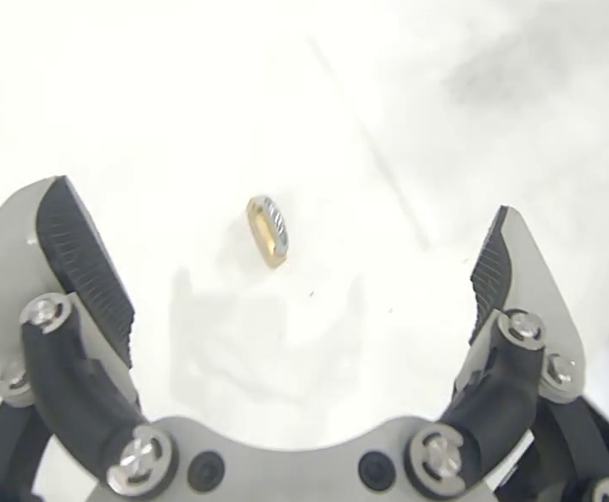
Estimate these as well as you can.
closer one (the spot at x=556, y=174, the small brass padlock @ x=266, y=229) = small brass padlock @ x=266, y=229
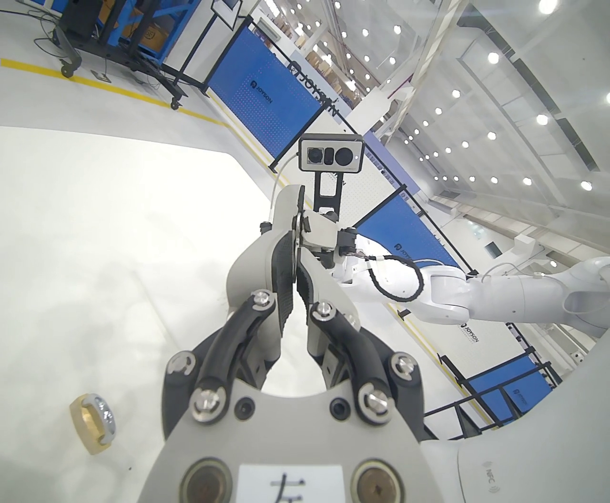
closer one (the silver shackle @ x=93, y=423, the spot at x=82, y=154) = silver shackle @ x=93, y=423
